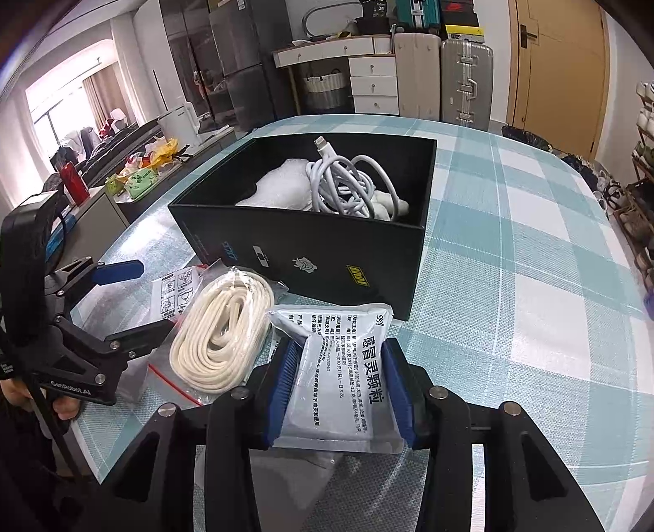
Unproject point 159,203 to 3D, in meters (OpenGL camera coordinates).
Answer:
(-0.286, 0.111, -0.354)

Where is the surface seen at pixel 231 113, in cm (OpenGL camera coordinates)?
(-107.7, 171.4, -231.8)

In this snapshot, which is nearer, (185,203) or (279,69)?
(185,203)

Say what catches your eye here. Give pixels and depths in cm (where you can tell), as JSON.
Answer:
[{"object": "open black box", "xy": [326, 253], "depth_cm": 13.4}, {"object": "counter", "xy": [533, 253], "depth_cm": 17.0}, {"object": "flat silver medicine sachet", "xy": [338, 369], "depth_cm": 10.8}, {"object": "white cable", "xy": [355, 183]}]

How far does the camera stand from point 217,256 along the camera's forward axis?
0.607 ft

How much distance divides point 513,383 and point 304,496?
13.5cm

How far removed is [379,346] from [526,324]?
112 millimetres

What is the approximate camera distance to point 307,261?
5.76 inches

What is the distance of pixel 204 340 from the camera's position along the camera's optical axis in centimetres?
14.0

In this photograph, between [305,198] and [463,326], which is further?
[305,198]

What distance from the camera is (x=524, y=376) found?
4.30 inches

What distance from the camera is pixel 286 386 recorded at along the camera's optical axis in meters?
0.093

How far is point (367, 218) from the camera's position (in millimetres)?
109

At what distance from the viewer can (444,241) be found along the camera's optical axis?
0.638 feet

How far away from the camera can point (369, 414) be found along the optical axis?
9.7 cm

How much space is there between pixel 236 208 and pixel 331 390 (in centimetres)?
10.8

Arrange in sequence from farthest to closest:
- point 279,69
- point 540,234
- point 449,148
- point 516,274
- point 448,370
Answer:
point 279,69 > point 449,148 > point 540,234 > point 516,274 > point 448,370

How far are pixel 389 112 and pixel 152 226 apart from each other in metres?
1.813
